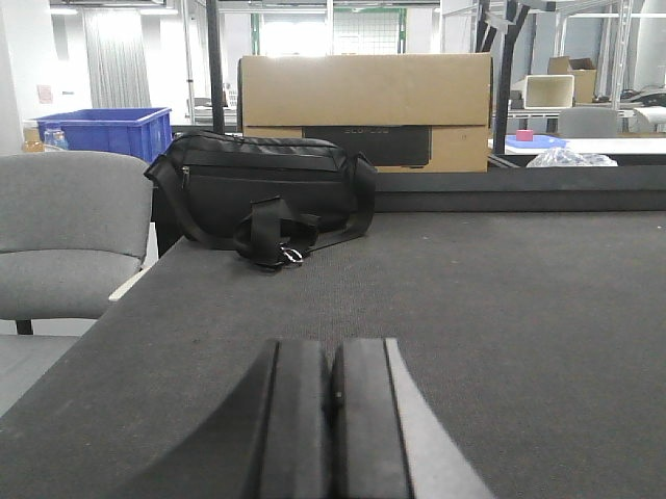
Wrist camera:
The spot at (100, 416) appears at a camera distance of 378 millimeters.
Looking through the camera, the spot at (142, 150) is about 1437 millimeters away.
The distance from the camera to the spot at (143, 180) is 1145 millimeters.
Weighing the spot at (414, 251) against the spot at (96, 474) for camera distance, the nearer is the spot at (96, 474).
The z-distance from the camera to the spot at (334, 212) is 824 millimeters.
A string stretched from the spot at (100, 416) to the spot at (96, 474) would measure 62 millimeters.
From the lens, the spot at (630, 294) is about 578 millimeters away.
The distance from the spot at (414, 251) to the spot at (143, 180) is 685 millimeters.
